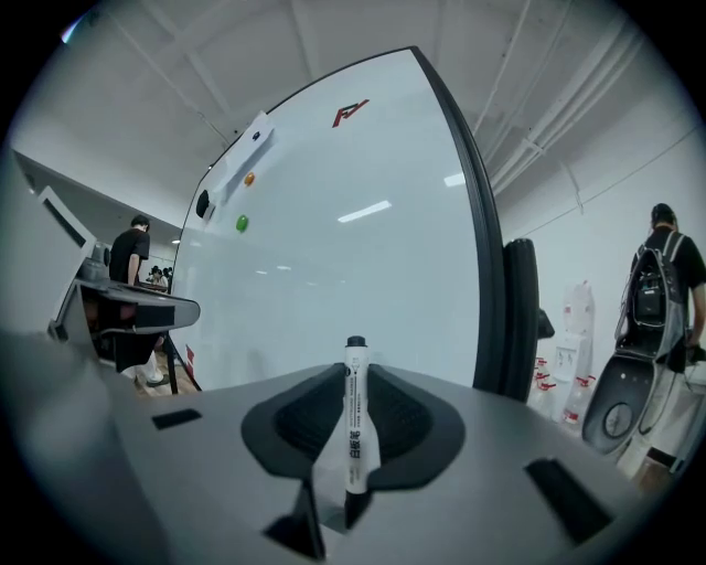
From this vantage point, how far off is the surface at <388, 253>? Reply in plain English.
14 centimetres from the camera.
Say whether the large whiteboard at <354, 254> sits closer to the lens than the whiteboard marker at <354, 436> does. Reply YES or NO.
NO.
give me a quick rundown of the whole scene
A gripper is holding a white and black marker upright in front of a big whiteboard with a red logo and a few magnets on it. A person in a dark top is off to the left, and another wearing a backpack-like rig is on the right. The room has pale walls and exposed pipes along the ceiling.
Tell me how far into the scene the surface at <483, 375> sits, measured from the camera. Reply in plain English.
The camera is 9 centimetres from the surface at <483, 375>.
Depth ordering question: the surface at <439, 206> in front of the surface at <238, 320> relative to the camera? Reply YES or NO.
YES.
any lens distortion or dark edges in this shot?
Yes, it's a strong fisheye view with curved lines and black corners.
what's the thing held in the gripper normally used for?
Writing on whiteboards
